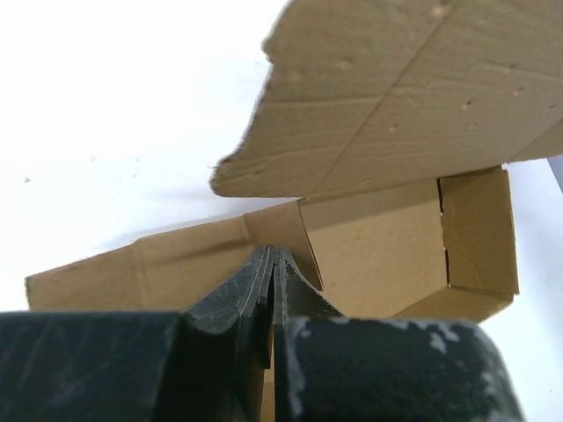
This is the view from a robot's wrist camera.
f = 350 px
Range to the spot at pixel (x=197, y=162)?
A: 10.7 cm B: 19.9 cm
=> B
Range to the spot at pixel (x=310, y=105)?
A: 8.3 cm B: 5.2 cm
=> A
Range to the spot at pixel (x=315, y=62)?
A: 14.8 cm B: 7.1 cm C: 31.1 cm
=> B
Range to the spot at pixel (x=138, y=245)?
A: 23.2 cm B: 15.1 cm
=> B
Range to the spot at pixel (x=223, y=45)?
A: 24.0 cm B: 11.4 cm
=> A
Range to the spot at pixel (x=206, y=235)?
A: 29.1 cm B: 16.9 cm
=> B
